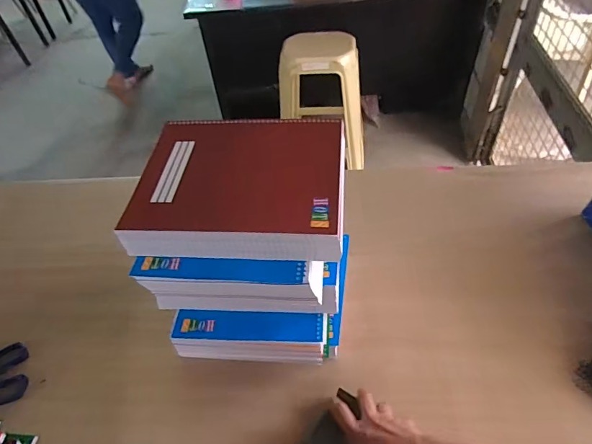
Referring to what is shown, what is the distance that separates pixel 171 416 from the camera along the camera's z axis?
68.1 cm

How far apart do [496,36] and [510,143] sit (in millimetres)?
554

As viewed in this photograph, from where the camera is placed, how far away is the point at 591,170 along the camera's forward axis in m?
0.946

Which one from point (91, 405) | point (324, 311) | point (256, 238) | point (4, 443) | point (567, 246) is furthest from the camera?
point (567, 246)

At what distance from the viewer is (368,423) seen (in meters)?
0.485

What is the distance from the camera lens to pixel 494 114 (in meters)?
2.255

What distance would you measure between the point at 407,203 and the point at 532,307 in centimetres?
30.9

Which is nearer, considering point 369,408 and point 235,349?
point 369,408

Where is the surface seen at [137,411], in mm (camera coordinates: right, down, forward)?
(-259, 309, 662)

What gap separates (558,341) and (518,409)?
0.481 feet

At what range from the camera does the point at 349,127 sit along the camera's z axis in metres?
2.295

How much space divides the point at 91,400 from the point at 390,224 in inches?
25.05

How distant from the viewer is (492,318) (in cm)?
73.2

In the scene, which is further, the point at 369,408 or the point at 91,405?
the point at 91,405

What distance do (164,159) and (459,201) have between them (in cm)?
63.9

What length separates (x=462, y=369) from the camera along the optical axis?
65.8 centimetres

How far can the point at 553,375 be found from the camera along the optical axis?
2.015 ft

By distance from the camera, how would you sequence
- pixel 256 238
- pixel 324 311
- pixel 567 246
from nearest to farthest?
1. pixel 256 238
2. pixel 324 311
3. pixel 567 246

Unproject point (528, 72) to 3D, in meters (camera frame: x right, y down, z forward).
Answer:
(1.036, -0.664, 1.806)

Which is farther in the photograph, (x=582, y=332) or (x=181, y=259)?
(x=582, y=332)

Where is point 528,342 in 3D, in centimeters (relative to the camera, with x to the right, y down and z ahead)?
(38.5, 20.0, 67.3)

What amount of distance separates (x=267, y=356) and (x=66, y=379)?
1.148 feet

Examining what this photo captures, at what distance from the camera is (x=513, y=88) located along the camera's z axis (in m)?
2.058
